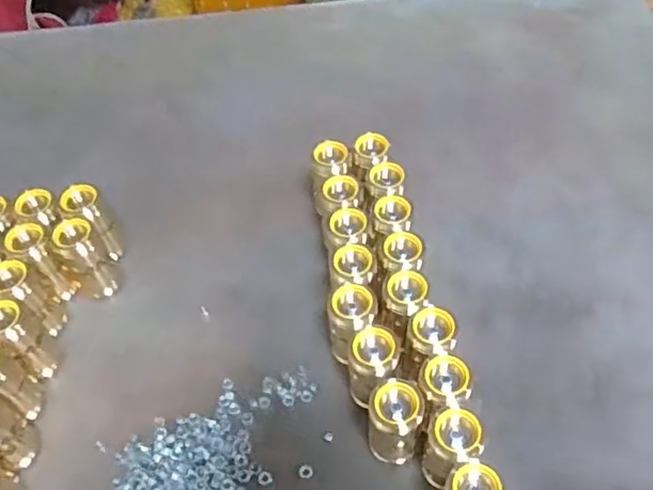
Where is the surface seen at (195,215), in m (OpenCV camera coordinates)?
(-0.106, -0.024, 0.513)

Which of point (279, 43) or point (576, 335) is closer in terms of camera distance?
point (576, 335)

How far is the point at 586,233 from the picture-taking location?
0.487 m

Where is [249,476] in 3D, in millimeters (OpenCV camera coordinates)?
(-48, 145, 386)

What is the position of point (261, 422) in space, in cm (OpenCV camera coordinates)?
(-4.2, 11.7, 40.7)

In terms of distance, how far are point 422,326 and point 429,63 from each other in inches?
12.40

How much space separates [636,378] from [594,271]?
0.291ft

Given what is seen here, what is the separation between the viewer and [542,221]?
49.6 centimetres

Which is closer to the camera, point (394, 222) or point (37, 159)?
point (394, 222)

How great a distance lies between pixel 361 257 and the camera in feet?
1.358

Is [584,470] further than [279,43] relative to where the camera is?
No

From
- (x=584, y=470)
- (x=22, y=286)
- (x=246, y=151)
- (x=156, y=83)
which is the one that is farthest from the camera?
(x=156, y=83)

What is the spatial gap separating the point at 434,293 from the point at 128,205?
0.890 ft

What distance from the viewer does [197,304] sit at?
46.6 cm

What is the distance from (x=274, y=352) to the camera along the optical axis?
1.470 ft

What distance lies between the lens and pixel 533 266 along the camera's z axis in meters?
0.474

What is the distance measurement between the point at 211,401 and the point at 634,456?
0.278m

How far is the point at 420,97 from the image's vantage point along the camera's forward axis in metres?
0.572

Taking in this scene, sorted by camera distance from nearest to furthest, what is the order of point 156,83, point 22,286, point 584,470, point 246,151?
point 584,470, point 22,286, point 246,151, point 156,83

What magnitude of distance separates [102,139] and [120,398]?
26.6cm

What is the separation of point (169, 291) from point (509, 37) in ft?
1.357

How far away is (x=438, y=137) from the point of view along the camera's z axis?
0.543 meters

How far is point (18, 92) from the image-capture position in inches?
24.41
